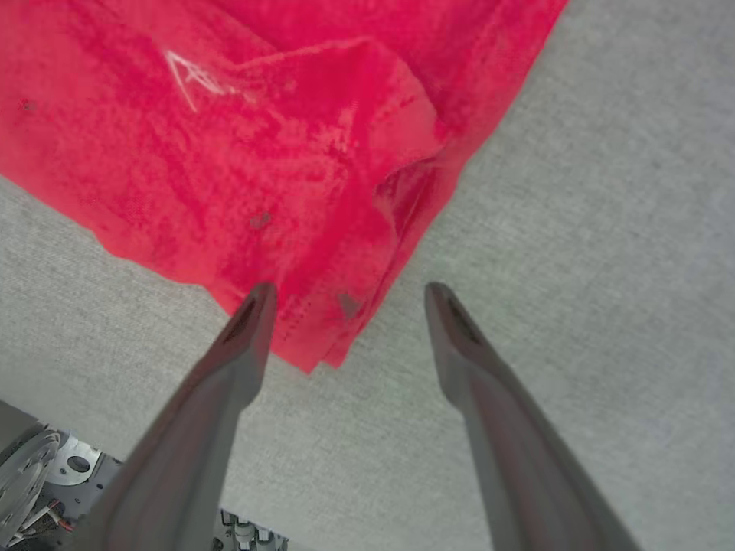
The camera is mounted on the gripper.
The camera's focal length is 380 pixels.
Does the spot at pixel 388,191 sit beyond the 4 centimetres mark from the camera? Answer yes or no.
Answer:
Yes
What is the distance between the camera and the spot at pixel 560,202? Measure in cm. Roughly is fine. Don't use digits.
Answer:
Twelve centimetres
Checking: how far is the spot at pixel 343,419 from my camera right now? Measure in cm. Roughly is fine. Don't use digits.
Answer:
Fifteen centimetres
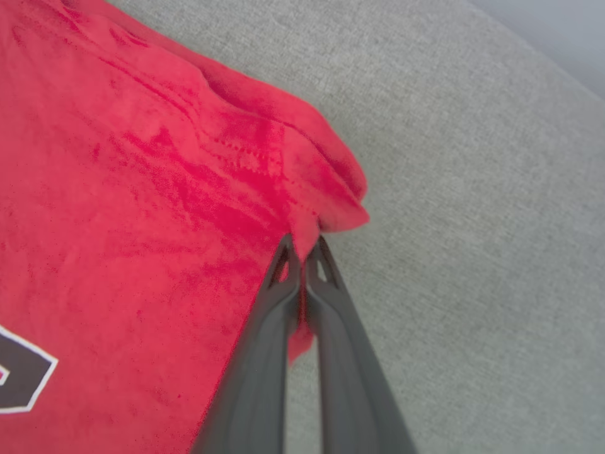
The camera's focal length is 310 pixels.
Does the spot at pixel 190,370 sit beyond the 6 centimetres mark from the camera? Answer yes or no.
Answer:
Yes
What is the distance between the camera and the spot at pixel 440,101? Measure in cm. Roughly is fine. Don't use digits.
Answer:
Fifteen centimetres
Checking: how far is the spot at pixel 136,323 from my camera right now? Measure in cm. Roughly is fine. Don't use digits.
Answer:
Fourteen centimetres
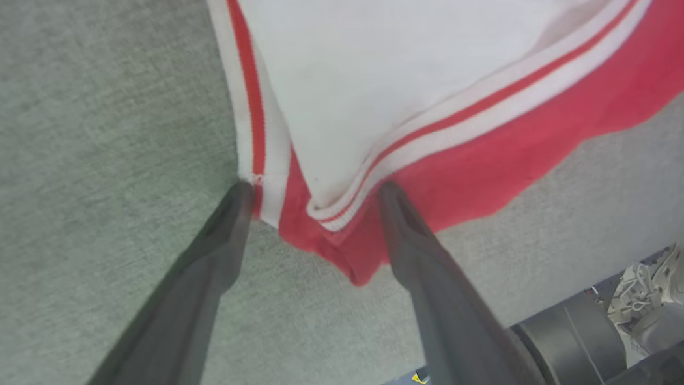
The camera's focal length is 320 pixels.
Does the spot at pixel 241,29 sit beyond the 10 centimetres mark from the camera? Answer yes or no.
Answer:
No
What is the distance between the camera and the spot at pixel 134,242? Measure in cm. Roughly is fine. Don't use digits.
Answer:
Ten centimetres
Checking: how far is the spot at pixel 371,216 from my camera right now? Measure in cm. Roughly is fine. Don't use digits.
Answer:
Eleven centimetres
